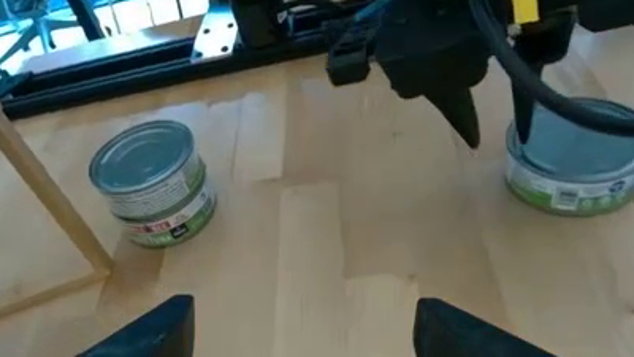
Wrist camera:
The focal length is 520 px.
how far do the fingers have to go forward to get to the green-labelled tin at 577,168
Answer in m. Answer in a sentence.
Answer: Measured along the approach axis, the fingertips are short of the green-labelled tin at 577,168 by 0.211 metres.
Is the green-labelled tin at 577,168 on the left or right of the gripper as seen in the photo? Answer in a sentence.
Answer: Aligning the TCP with the green-labelled tin at 577,168 requires a shift to the right.
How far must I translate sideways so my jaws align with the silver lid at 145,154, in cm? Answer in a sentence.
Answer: Laterally, the silver lid at 145,154 lies away from the gripper tips by 9.6 centimetres to the left.
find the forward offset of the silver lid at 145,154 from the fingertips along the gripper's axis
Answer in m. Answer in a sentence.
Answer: The approach depth from the fingertips to the silver lid at 145,154 is about 0.289 metres.
